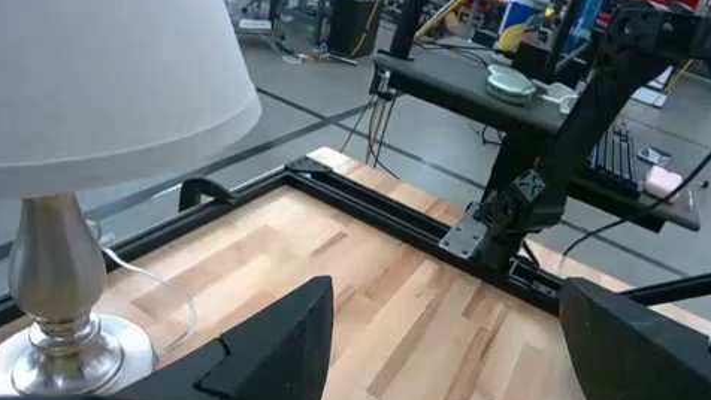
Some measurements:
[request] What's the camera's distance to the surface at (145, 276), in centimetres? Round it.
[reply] 58
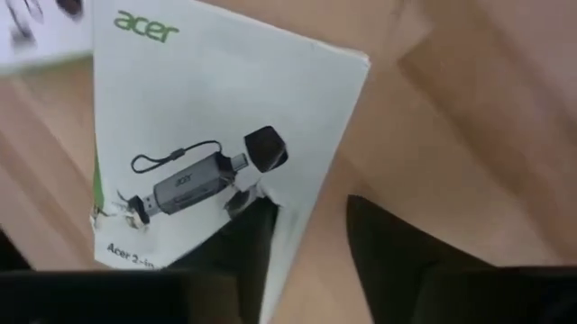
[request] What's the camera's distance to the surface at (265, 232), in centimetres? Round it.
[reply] 9
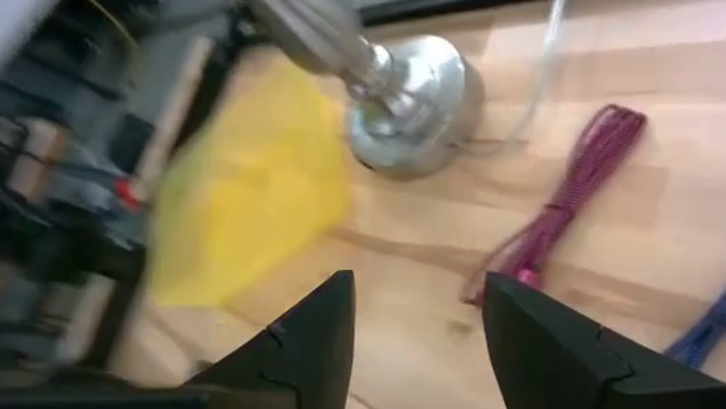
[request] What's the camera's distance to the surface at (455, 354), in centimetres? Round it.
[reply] 32
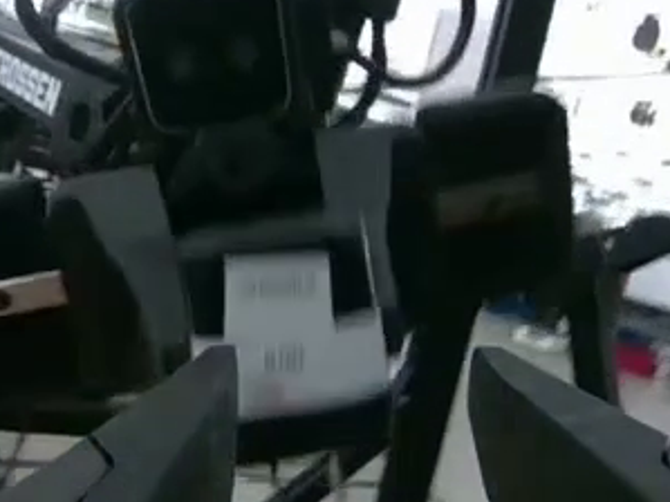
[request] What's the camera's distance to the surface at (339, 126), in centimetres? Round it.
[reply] 20
